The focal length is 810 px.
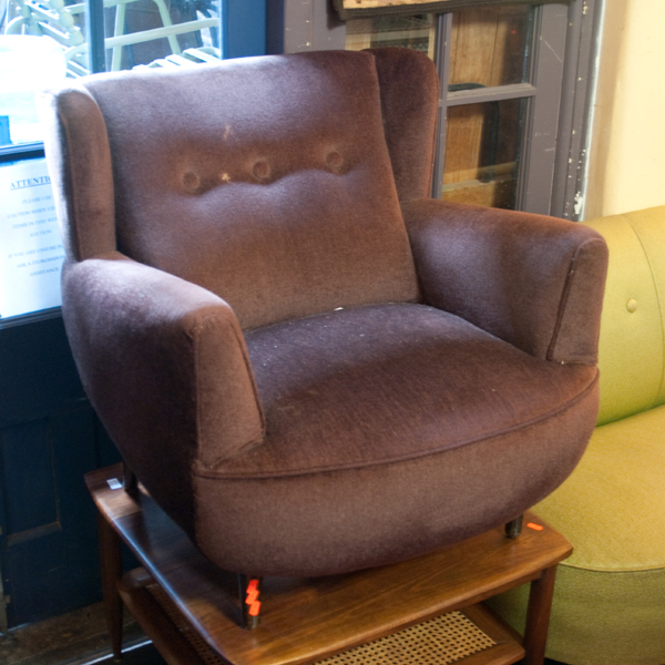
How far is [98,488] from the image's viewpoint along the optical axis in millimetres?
1313

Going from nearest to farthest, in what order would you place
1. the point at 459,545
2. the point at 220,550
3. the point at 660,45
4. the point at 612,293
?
the point at 220,550 → the point at 459,545 → the point at 612,293 → the point at 660,45

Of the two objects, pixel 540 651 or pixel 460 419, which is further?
pixel 540 651

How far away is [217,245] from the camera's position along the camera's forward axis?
1.22 metres

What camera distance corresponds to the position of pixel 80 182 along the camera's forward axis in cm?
112

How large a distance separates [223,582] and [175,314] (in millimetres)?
425

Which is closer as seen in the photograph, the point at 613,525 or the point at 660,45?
the point at 613,525

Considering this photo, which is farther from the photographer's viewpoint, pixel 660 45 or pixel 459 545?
pixel 660 45

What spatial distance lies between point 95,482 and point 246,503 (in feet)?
1.71

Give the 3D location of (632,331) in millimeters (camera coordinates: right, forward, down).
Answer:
(583, 1579, -1)

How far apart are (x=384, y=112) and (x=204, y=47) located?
365mm

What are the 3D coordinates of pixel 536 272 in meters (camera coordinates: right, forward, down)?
(0.29, 1.16, -0.09)

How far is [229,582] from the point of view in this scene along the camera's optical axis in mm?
1088

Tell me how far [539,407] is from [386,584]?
32 centimetres

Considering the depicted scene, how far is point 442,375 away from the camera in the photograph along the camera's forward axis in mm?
1057

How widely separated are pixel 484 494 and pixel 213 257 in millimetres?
524

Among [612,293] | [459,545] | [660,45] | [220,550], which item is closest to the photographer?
[220,550]

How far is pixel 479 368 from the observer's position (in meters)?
1.08

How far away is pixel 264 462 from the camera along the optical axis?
0.91 meters

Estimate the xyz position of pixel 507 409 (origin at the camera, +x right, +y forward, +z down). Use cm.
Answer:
(22, 102, 10)

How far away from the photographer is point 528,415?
103cm

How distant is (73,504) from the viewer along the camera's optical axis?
1.54 m

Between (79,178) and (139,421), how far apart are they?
369mm
